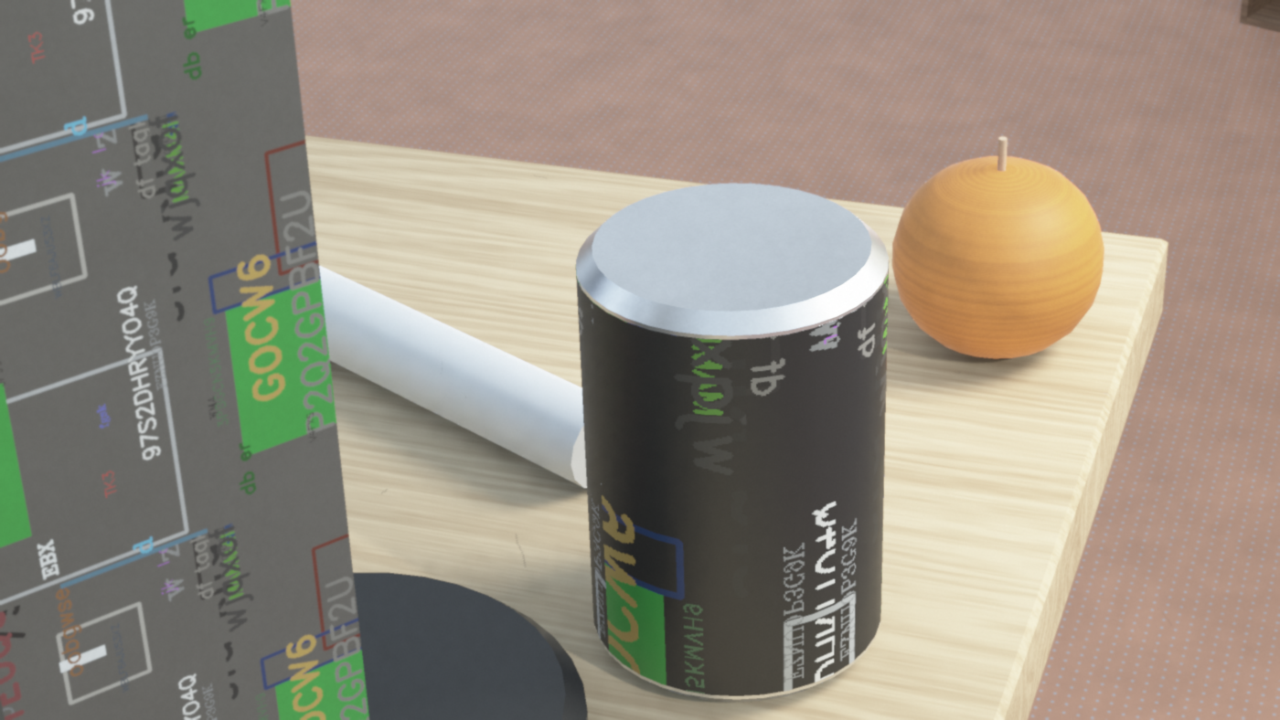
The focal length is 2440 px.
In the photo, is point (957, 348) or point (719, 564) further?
point (957, 348)

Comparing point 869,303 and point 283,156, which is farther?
point 869,303

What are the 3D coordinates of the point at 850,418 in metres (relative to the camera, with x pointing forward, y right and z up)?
(0.569, 0.049, -0.014)

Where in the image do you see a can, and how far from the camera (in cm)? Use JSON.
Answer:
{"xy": [734, 438], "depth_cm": 55.8}

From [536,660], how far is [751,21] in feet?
6.723

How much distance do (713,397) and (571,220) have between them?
11.40 inches

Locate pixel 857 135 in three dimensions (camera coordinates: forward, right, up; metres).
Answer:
(2.328, 0.207, 0.214)

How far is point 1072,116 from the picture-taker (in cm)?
235.1

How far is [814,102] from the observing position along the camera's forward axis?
239.8 centimetres

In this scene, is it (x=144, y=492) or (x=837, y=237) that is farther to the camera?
(x=837, y=237)

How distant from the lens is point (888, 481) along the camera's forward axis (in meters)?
0.686

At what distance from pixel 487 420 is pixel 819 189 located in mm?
1559

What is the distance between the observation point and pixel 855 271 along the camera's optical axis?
0.561 m

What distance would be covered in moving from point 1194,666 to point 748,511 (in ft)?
3.588

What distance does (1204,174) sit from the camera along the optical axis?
2.230 metres

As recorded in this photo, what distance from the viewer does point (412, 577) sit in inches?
24.45

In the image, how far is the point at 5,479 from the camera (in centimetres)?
31.2

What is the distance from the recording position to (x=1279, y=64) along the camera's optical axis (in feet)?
8.018
